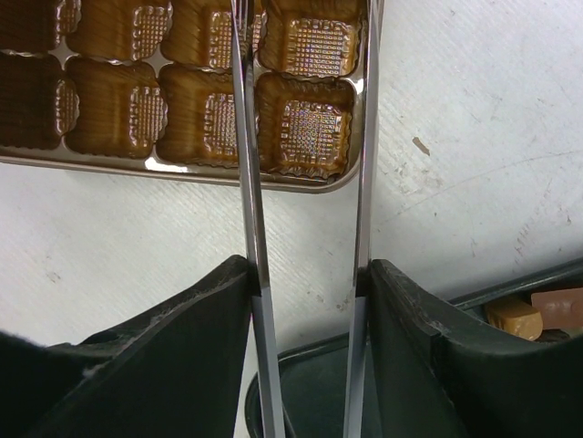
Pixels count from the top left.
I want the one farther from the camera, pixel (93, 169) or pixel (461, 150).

Pixel (461, 150) is the more distant one.

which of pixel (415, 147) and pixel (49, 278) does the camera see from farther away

Probably pixel (49, 278).

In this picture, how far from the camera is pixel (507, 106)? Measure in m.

It's roughly 0.20 metres from the lens.

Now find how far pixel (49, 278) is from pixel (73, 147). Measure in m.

Somewhere around 0.11 metres.

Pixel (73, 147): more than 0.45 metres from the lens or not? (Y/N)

N

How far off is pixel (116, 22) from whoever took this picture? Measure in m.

It's about 0.20 metres away.

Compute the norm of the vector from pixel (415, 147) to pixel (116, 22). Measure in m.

It's about 0.17 metres.

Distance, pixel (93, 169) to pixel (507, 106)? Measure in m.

roughly 0.21 metres

